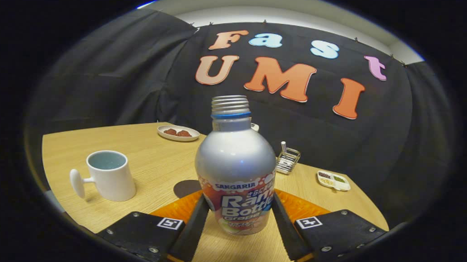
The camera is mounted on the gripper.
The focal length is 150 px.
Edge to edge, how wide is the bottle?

About 6 centimetres.

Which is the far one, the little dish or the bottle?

The little dish.

